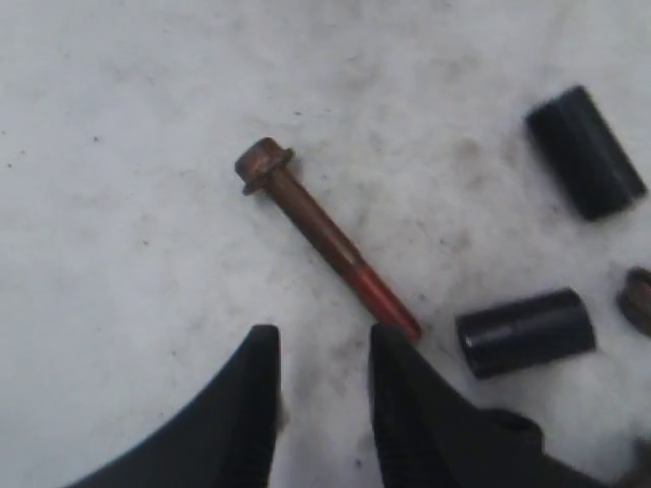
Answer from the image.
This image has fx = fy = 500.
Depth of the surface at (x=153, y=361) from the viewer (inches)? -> The camera is 6.6 inches from the surface at (x=153, y=361).
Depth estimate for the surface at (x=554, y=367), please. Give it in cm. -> Roughly 15.3 centimetres from the viewpoint.
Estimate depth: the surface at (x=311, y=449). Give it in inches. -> Around 6.4 inches.
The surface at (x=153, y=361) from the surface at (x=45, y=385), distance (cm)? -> ~3.9 centimetres
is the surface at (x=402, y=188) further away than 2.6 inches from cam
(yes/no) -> Yes.
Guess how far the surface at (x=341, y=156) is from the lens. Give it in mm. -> 160 millimetres.
